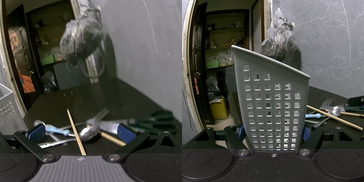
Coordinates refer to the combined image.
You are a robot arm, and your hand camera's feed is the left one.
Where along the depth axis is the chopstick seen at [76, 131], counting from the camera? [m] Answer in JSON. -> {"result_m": 0.248}
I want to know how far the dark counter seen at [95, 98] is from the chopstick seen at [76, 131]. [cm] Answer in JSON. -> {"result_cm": 21.3}
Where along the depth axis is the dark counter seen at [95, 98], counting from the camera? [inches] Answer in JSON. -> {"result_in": 17.5}
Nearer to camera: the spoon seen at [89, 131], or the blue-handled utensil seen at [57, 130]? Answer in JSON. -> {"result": "spoon"}
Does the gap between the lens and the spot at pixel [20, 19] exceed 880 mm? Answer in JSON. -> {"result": true}
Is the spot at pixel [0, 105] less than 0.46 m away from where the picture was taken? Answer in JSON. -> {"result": true}
